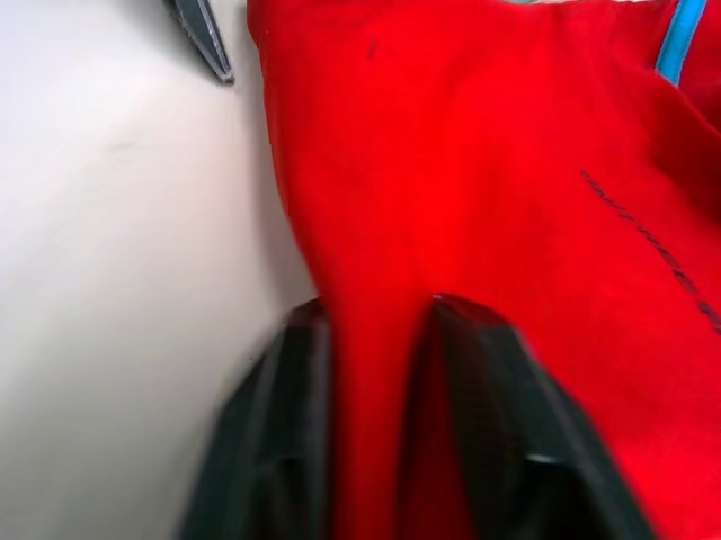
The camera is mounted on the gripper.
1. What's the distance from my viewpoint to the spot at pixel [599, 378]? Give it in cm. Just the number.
9.5
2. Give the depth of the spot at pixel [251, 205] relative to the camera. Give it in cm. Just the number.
11.7
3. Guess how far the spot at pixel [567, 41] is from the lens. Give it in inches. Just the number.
6.6
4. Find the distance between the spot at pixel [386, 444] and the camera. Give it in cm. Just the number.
7.7
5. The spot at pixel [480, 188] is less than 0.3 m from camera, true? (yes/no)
Yes.
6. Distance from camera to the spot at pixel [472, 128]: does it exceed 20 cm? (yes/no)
No.
